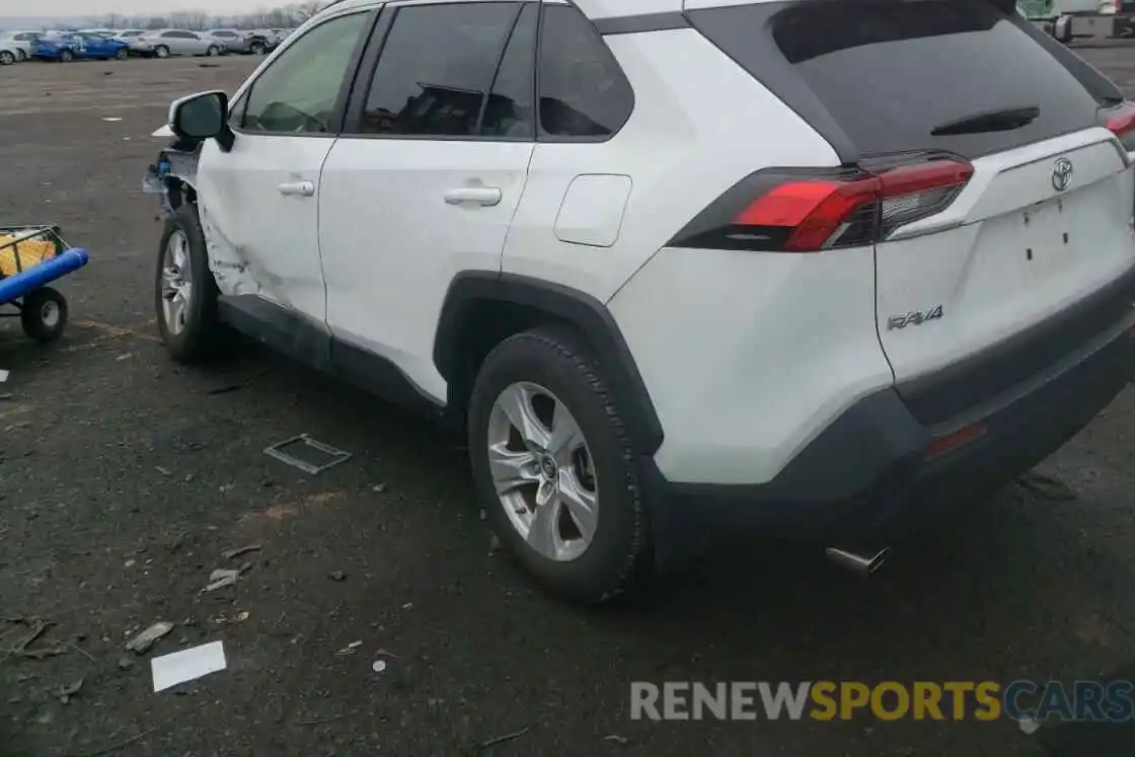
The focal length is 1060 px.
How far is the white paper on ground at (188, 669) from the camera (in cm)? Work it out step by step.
Endpoints: (151, 676), (225, 656)
Actual span ≈ 22.0 cm
Span in the image = √((225 − 151)² + (676 − 656)²) = 77 px
Depth = focal length × actual span / span in the image = 1060 × 22.0 / 77 = 302.9 cm
